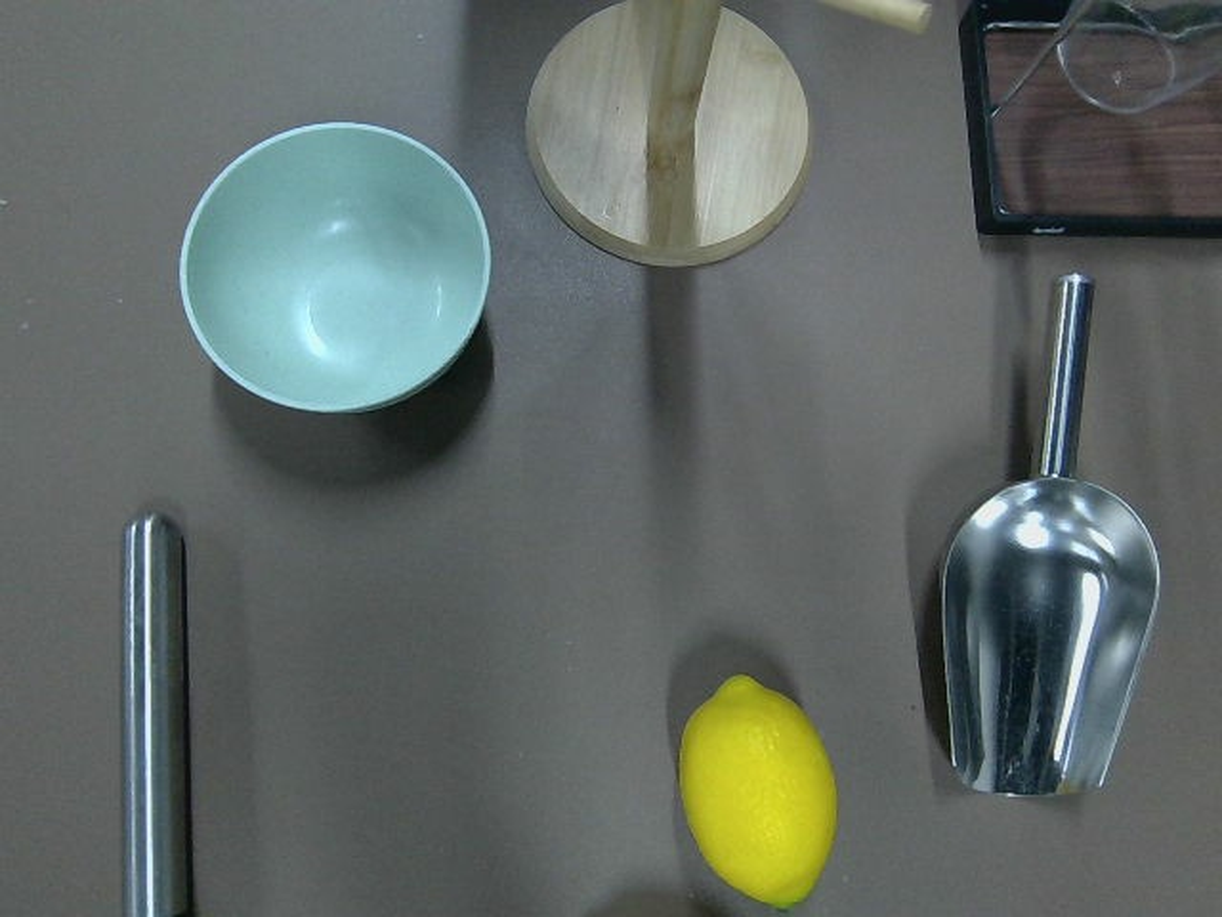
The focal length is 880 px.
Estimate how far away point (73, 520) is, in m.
0.416
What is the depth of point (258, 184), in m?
0.404
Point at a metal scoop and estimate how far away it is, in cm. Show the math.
Location: (1051, 577)
Endpoints: (1051, 375), (1051, 793)
Size in pixels = 793 - 375 = 418 px
Actual size ~ 18.9 cm
Distance from the camera = focal length * actual size / size in pixels = 880 * 18.9 / 418 = 39.8 cm
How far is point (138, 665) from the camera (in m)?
0.385
